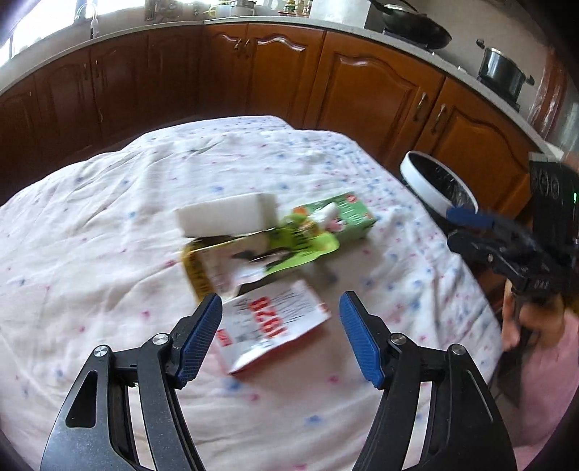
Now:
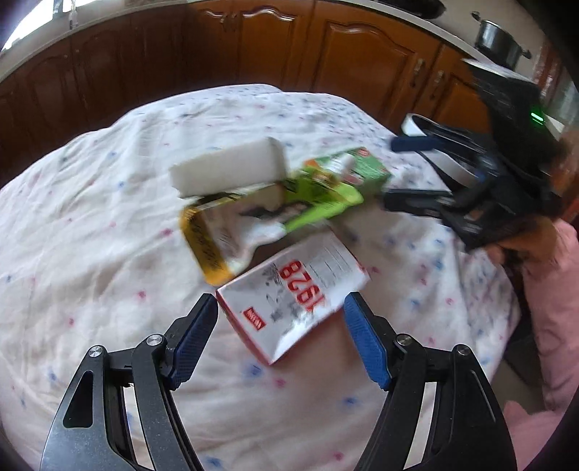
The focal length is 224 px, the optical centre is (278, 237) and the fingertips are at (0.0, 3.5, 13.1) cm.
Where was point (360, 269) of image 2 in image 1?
[323, 310]
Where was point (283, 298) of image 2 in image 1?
[249, 326]
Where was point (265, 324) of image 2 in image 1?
[231, 343]
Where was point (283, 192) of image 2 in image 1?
[268, 240]
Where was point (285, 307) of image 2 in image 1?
[250, 333]
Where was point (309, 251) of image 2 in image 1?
[279, 291]
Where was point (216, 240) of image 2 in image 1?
[210, 276]
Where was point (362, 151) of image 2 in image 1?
[349, 198]
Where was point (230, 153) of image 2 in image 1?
[225, 204]
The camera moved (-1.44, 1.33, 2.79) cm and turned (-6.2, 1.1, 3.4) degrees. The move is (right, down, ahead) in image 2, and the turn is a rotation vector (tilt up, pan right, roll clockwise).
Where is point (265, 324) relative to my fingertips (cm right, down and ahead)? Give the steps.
In image 1: (231, 343)
Lens distortion: too large to triangulate
Estimated depth ≈ 11.1 cm
Right of the camera ≈ -0.7 cm
Down from the camera ≈ 4.5 cm
Offset = (right, down, depth) − fingertips = (-0.7, 4.5, 11.1) − (0.0, 3.5, 13.1) = (-0.7, 1.0, -2.0) cm
Would the fingertips close on that exact spot? yes
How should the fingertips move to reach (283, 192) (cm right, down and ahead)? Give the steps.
In image 1: (268, 240)
Lens distortion: small
With the camera's turn undone = (268, 240) rotated by (6.2, -1.1, -3.4) degrees = (263, 216)
Disparity in y = 216 − 192 = 24 px
Pixels from centre = 216 − 237 = -21 px
Depth = (focal length × move down − pixels from centre × move ahead) / disparity = (224 × 1.33 − (-21) × 2.79) / 24 = (297.92 − (-58.59)) / 24 = 356.51 / 24 = 14.9 cm
Right of the camera = (x − centre x) × depth / focal length = (283 − 278) × 14.9 / 224 = 0.3 cm
Down from the camera = (y − centre y) × depth / focal length = (192 − 237) × 14.9 / 224 = -3.0 cm
Offset = (right, down, depth) − fingertips = (0.3, -3.0, 14.9) − (0.0, 3.5, 13.1) = (0.3, -6.5, 1.8) cm
Would the fingertips close on that exact spot? no
